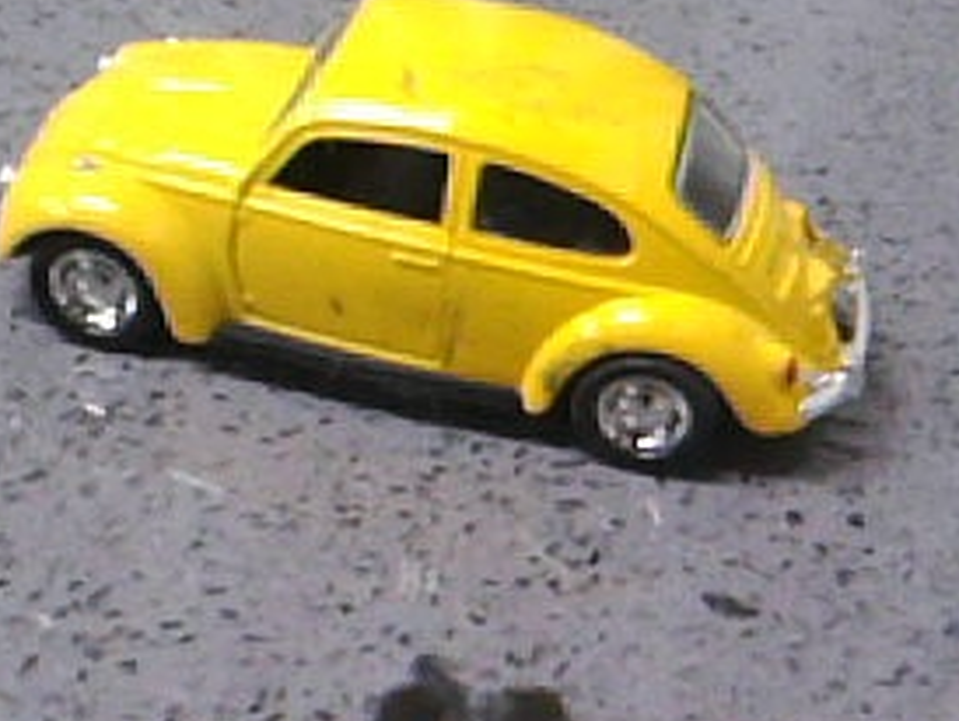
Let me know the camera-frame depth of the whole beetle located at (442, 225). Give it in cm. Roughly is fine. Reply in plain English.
The whole beetle located at (442, 225) lies at roughly 20 centimetres from the camera.
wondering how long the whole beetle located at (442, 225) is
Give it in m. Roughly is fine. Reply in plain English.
The longest measurement of the whole beetle located at (442, 225) is around 0.11 metres.
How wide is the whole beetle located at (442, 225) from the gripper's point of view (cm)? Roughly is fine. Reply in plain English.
The whole beetle located at (442, 225) measures 5 centimetres across.
